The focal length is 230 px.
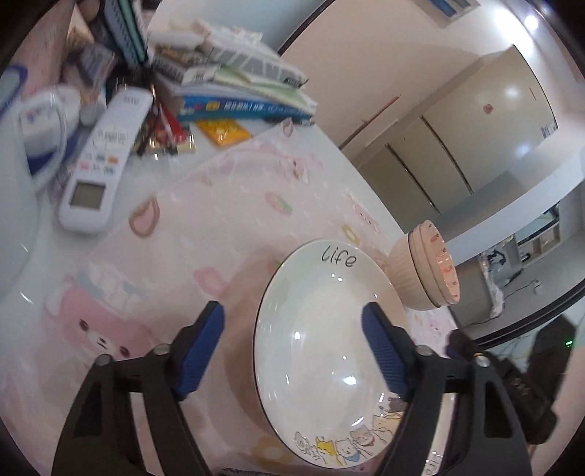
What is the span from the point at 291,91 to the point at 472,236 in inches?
57.16

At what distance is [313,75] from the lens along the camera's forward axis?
1.242 metres

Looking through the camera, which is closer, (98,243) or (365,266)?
(98,243)

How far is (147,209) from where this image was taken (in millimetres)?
129

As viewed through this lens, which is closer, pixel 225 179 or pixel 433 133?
pixel 225 179

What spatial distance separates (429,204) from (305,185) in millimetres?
1111

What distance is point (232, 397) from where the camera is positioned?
0.367ft

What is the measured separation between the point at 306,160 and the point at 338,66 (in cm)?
140.9

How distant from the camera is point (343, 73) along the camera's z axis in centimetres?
116.1

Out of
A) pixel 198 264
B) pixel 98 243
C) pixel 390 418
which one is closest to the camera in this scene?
pixel 98 243

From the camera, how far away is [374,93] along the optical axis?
3.861 ft

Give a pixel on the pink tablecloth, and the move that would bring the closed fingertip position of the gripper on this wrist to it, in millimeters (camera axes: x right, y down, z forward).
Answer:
(165, 256), offset (-80, -27, -4)

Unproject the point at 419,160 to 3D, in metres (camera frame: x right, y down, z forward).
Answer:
(0.652, -0.429, 0.950)

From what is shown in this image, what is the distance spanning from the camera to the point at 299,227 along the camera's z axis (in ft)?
0.717

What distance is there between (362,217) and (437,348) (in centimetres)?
28.3

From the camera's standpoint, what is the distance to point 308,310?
0.177 m

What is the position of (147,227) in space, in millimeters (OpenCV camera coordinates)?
(-94, -11, 125)

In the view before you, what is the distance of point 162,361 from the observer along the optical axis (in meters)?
0.061

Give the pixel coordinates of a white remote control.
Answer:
(99, 165)
